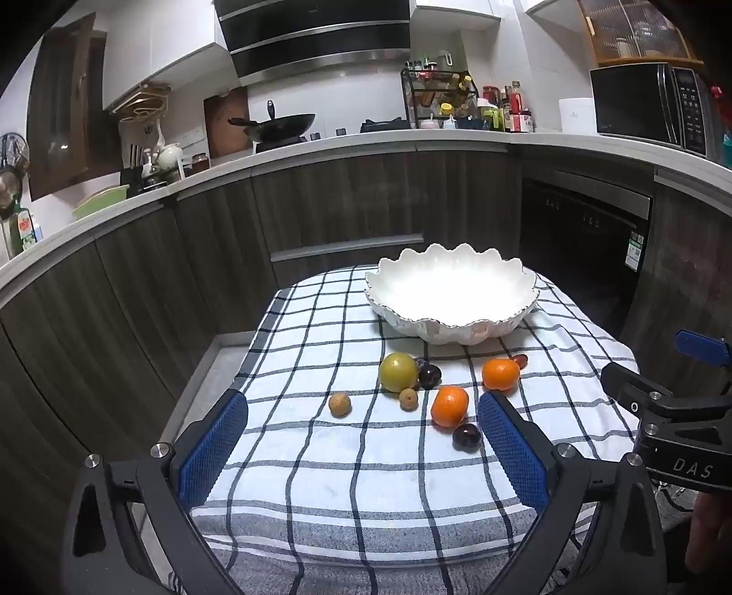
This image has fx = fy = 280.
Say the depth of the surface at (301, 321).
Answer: Approximately 48.3 cm.
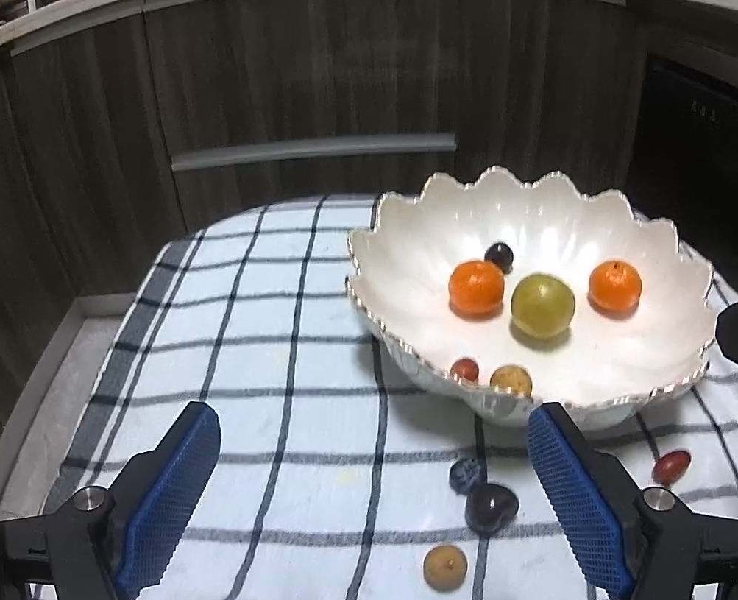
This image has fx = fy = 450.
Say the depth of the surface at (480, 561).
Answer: Approximately 20.2 cm.
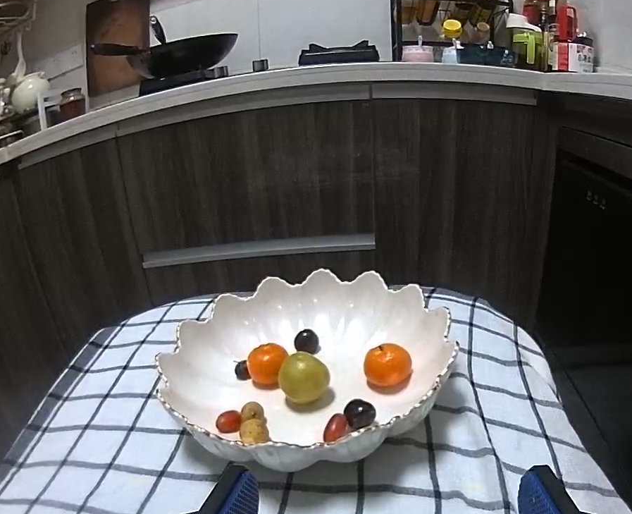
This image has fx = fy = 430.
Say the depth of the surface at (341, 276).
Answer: Approximately 102.2 cm.
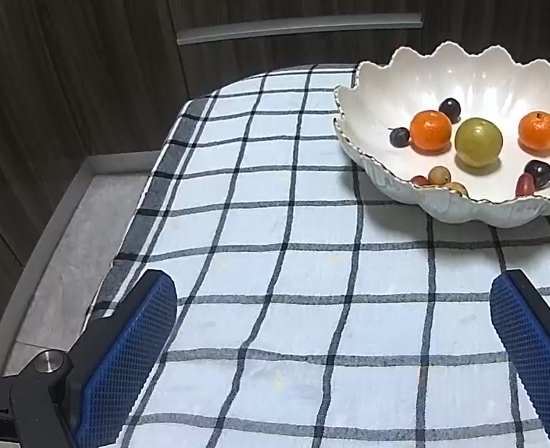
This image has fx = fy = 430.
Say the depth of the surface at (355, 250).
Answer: Approximately 34.6 cm.
